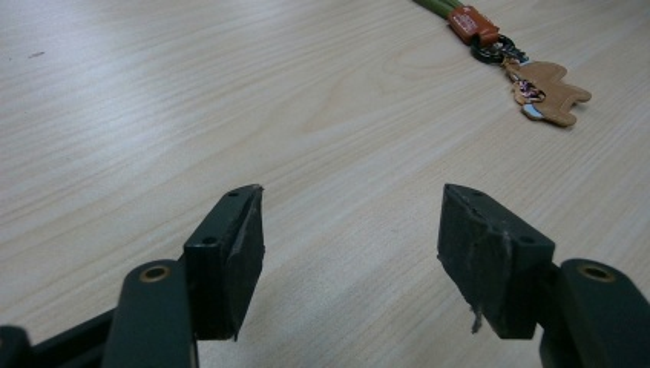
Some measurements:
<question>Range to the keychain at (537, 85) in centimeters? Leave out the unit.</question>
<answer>19.9</answer>
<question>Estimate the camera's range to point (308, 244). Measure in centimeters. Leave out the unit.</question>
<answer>13.2</answer>
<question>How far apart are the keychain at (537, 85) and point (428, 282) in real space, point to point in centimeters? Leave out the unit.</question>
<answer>15.1</answer>
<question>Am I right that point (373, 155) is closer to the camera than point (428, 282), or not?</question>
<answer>no</answer>
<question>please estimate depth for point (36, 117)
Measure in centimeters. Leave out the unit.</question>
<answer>16.6</answer>
